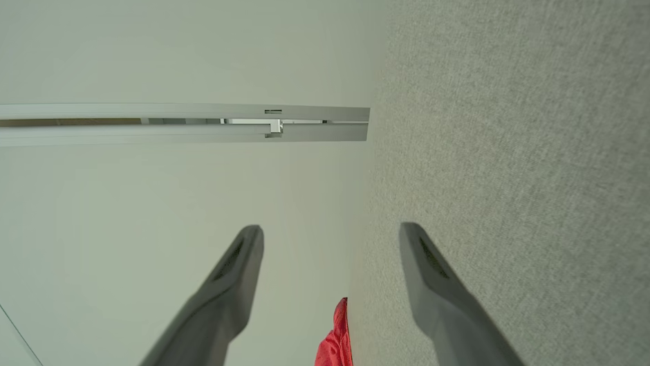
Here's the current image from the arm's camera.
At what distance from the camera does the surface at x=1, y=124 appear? Roughly 66.2 centimeters from the viewpoint.
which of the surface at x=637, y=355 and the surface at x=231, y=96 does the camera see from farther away It's the surface at x=231, y=96.
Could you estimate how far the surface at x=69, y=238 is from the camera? 79.1 centimeters or so.
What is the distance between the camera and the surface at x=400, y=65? I'd estimate 31.2 centimeters.
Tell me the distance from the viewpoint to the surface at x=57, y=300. I'd estimate 86.5 centimeters.
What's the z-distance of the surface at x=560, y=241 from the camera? 14.3 centimeters.
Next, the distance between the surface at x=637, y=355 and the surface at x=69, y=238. Best guess: 99.4 centimeters.
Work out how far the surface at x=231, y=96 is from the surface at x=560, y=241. That's roughly 65.9 centimeters.
